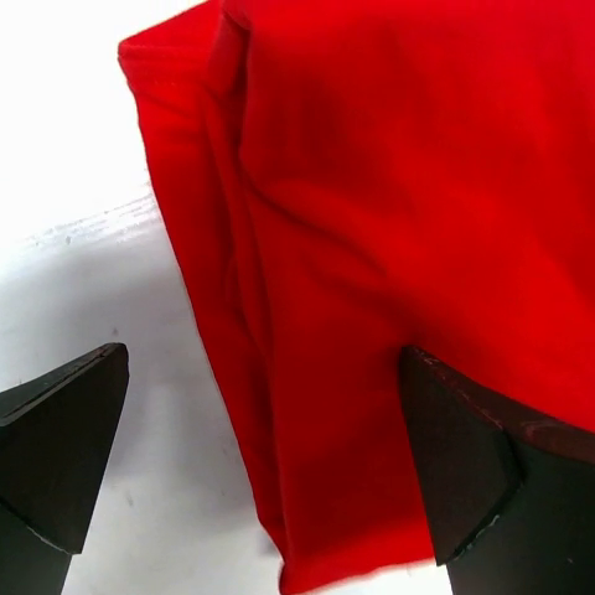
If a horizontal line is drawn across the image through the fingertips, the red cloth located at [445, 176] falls above it.
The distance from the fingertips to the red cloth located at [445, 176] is 0.077m.
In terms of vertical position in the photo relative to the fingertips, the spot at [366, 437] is further down.
